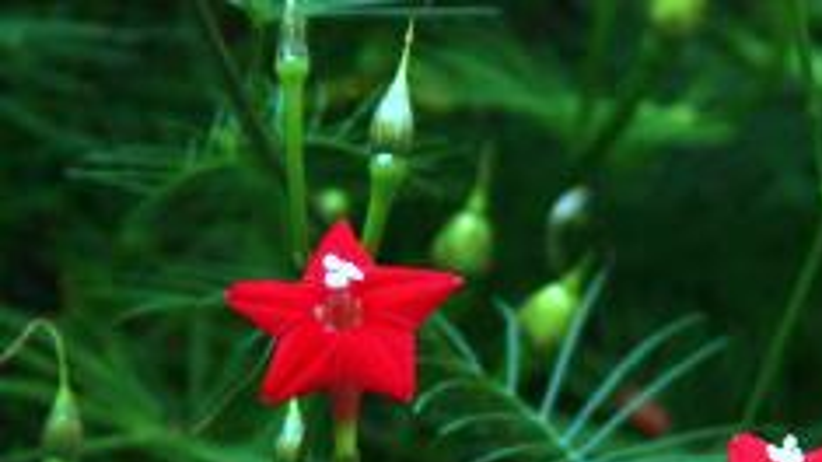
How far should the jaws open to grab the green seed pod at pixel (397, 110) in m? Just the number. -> 0.003
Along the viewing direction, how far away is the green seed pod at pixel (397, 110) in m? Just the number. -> 0.421
